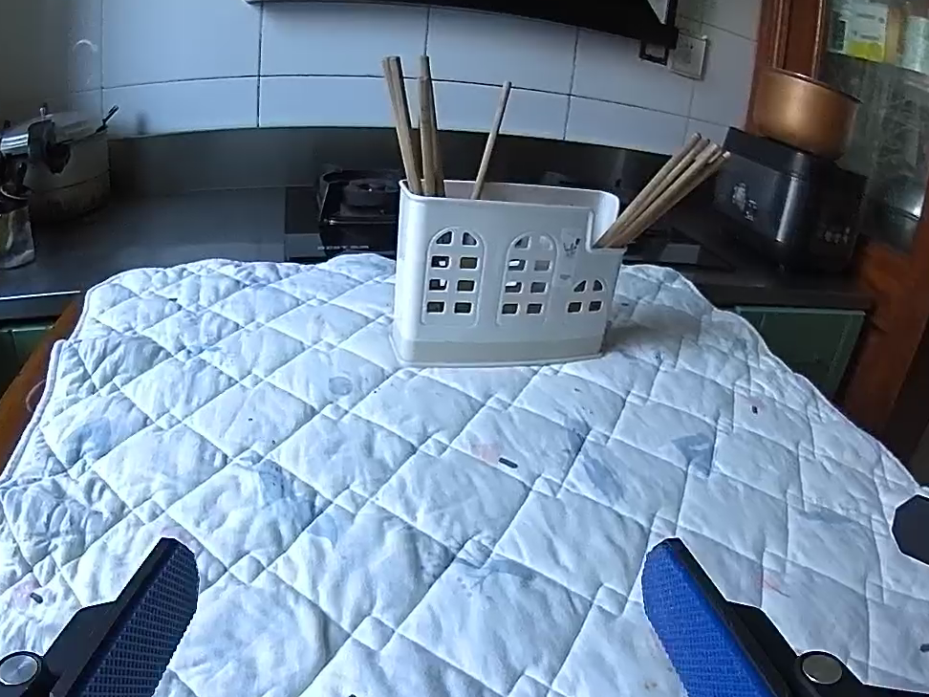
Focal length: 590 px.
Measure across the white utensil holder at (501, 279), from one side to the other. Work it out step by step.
Physical size ≈ 15.6 cm
Edges: (505, 364), (513, 184)
Apparent size = √((513 - 505)² + (364 - 184)²) = 180 px
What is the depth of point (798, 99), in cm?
84.8
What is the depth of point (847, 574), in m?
0.299
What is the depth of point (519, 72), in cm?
110.9
